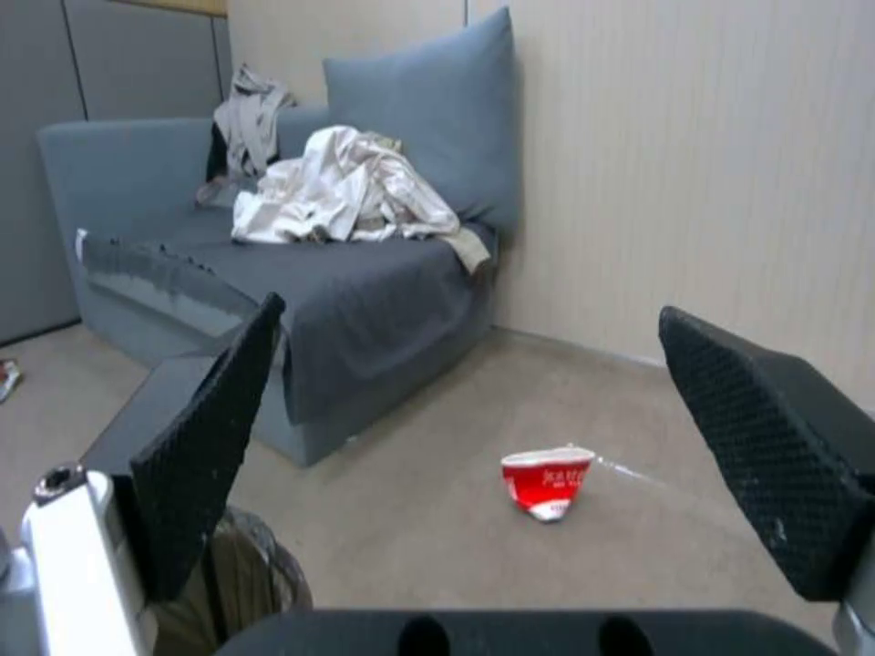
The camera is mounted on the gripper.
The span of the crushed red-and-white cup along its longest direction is 12.6cm.
